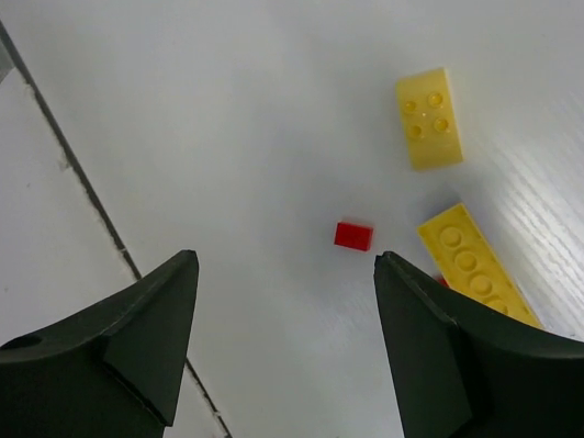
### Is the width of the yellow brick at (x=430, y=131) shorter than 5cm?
yep

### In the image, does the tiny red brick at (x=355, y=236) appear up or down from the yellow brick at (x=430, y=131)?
down

